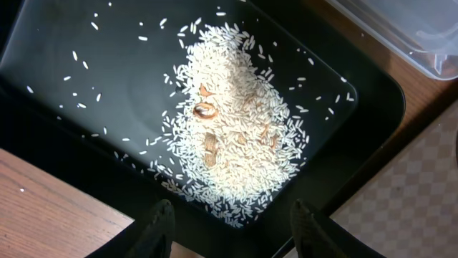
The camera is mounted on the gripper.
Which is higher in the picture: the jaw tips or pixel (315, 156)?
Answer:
Pixel (315, 156) is higher in the picture.
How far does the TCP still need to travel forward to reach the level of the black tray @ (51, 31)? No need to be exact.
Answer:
4 inches from the fingertips.
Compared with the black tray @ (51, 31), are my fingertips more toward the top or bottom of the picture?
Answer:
The fingertips are nearer the bottom of the picture than the black tray @ (51, 31).
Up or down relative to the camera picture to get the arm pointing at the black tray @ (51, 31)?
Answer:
Up, as the camera sees it.
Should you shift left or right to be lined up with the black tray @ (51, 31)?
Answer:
Left, no doubt.
